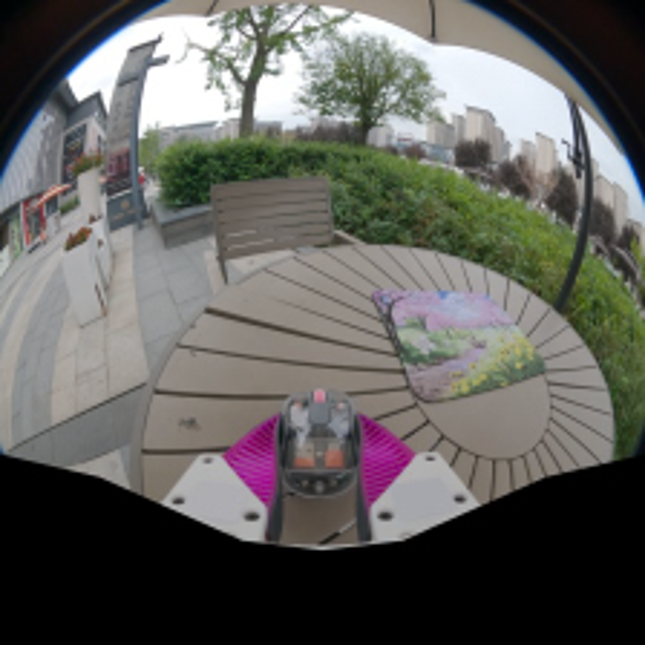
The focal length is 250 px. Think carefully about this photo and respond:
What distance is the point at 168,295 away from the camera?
5.753ft

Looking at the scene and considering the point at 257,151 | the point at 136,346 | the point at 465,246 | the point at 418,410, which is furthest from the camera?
the point at 257,151

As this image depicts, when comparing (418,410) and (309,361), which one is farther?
(309,361)

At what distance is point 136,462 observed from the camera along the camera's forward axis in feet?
0.511

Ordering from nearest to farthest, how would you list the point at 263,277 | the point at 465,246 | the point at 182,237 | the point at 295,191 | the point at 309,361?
the point at 309,361 < the point at 263,277 < the point at 295,191 < the point at 465,246 < the point at 182,237

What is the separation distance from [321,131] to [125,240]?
4.840m

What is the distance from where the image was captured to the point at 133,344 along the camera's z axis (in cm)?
130.6

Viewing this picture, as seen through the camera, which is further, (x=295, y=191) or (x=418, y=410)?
(x=295, y=191)

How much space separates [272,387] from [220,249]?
0.760 metres

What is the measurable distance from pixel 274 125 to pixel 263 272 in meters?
5.707

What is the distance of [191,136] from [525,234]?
18.058 ft

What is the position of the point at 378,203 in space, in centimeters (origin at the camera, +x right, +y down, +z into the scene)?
(54.8, -116.7, 224.8)

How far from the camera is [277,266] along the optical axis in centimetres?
46.4

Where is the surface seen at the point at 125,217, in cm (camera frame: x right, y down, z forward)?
(-371.9, -196.1, 327.5)

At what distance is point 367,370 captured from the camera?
28.2 centimetres

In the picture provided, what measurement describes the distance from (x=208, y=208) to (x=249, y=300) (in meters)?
2.848

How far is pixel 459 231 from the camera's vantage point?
167.1 centimetres

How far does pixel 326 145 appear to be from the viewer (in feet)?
10.918

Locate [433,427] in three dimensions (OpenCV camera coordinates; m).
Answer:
(0.112, 0.107, 0.221)

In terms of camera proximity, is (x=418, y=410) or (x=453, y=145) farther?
(x=453, y=145)

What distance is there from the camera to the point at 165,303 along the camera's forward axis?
1667mm

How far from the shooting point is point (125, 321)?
146.3 centimetres

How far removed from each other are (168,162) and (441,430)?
3555mm
